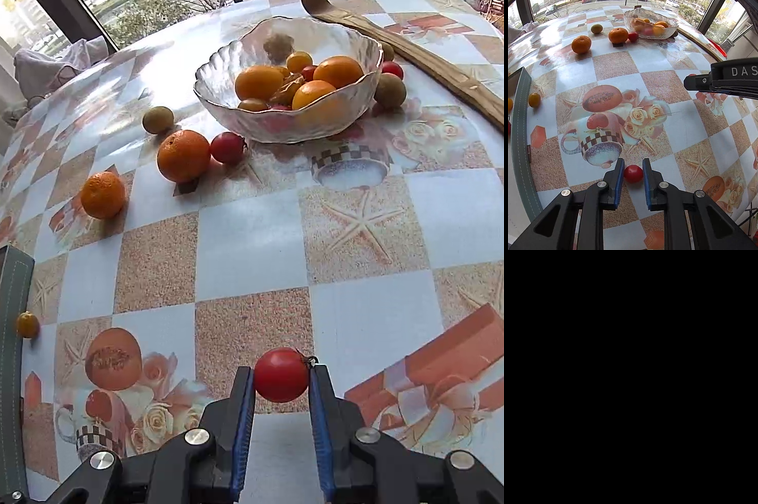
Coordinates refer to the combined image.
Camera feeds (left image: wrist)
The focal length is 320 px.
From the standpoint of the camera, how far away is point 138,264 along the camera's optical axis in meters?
0.206

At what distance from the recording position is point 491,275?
130mm

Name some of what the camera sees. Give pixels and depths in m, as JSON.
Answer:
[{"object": "brownish fruit", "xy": [158, 119], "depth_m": 0.248}, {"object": "red tomato", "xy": [227, 147], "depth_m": 0.201}]

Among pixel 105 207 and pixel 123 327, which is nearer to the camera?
pixel 123 327

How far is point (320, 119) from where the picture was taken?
167mm

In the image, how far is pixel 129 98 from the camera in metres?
0.322

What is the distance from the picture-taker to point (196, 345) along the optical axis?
168 millimetres

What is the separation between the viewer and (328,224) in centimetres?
17.2

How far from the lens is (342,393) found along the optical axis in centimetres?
13.3

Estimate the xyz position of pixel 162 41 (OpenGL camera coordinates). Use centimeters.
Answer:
(-13.3, 30.6, -36.7)

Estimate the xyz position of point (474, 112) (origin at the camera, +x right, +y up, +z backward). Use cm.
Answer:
(15.9, 11.2, -17.5)

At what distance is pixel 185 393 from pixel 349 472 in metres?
0.118

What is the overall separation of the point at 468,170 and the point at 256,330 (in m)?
0.162

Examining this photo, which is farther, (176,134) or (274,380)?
(176,134)

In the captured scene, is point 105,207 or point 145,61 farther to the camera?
point 145,61

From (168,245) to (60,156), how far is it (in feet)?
0.833

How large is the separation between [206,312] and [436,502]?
147 mm

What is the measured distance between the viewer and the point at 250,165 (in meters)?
0.210
